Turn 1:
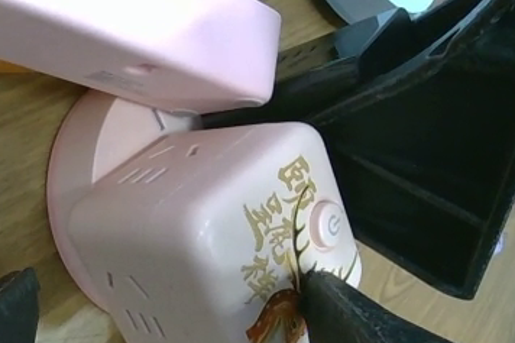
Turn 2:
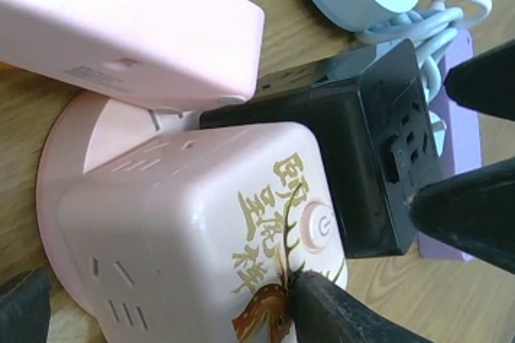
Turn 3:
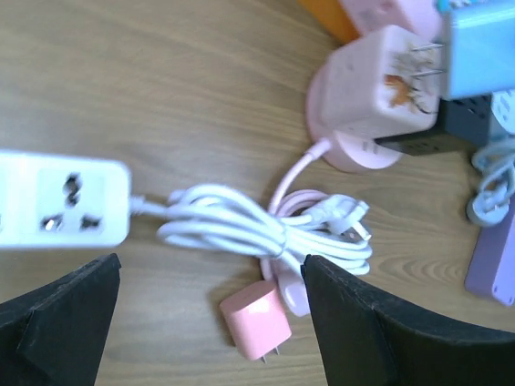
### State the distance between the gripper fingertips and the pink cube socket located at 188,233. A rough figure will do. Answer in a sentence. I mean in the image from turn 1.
The fingertips are 25 millimeters from the pink cube socket located at 188,233.

